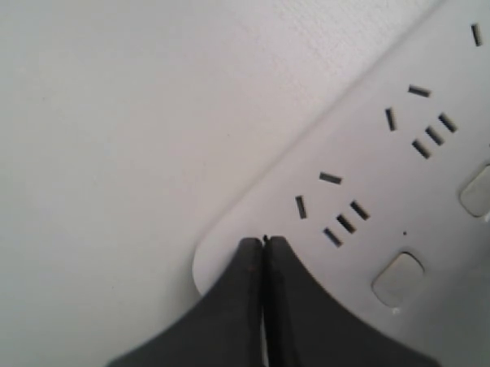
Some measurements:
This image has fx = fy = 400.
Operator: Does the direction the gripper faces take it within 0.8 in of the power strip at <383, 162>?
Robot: No
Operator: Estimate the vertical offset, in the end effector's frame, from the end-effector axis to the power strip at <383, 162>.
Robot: 1.2 in up
